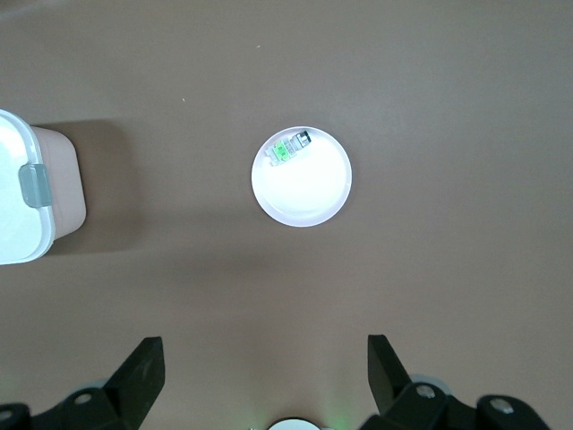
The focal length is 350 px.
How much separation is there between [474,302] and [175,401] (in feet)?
2.19

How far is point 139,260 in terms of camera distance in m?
0.70

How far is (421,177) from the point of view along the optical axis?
64.8 cm

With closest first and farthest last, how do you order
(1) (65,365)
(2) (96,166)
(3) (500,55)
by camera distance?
(3) (500,55) < (2) (96,166) < (1) (65,365)

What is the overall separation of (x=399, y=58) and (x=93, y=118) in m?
0.58

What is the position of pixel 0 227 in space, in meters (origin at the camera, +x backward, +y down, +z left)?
(-0.534, 0.018, 0.448)

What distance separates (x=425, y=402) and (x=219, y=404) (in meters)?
0.77

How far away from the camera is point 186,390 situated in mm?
748

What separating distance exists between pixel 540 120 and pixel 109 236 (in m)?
0.85

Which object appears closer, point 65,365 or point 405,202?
point 405,202

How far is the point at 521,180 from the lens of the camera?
641mm

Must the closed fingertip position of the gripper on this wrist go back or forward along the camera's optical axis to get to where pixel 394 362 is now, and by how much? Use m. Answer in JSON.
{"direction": "back", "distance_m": 0.041}

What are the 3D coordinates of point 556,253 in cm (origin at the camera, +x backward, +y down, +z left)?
(-66.3, 7.3, -51.8)

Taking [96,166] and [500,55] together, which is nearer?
[500,55]

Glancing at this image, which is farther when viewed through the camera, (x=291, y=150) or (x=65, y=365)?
(x=65, y=365)

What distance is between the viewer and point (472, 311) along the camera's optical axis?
69.0cm

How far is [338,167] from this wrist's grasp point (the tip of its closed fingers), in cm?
51.8

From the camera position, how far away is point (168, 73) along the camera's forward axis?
0.63m

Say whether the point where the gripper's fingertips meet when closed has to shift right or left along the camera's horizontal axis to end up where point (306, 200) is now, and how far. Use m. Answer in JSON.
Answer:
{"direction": "right", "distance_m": 0.046}

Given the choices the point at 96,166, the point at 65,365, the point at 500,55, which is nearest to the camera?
the point at 500,55

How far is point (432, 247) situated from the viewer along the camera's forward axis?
67.1 centimetres

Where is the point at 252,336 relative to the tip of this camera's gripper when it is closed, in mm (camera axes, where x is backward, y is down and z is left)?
(-555, 190, 65)

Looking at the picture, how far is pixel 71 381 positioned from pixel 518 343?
37.60 inches

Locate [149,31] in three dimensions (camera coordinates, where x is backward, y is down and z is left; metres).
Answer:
(-0.623, -0.335, 0.251)

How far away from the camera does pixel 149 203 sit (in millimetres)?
678

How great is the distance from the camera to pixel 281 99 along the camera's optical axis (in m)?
0.63

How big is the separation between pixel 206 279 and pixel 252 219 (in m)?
0.16
